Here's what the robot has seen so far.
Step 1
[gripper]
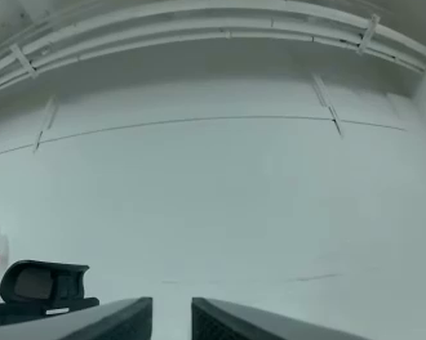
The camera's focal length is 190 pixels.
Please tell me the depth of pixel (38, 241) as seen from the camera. About 951 mm.
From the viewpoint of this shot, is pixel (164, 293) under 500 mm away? No.
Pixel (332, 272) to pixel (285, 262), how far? About 298 mm.
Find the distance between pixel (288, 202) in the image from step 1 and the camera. About 1176 mm.
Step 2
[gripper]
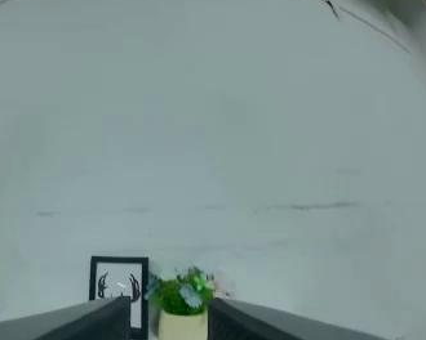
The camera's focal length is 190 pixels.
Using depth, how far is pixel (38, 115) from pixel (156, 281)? About 608 mm.
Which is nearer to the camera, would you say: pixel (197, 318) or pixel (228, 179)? Pixel (197, 318).
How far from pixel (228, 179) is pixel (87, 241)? About 416 mm.
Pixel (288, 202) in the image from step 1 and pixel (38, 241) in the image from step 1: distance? About 1706 mm.
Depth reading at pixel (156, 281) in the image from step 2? About 402 mm.
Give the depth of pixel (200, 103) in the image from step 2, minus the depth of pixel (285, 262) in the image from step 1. -433 mm.
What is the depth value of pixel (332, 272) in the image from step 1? About 984 mm.
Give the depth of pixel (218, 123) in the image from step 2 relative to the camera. About 571 mm.
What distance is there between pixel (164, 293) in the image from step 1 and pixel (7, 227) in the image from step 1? About 1407 mm.
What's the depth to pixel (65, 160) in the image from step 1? About 1276 mm.
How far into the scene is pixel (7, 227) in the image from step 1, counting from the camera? About 966 mm.
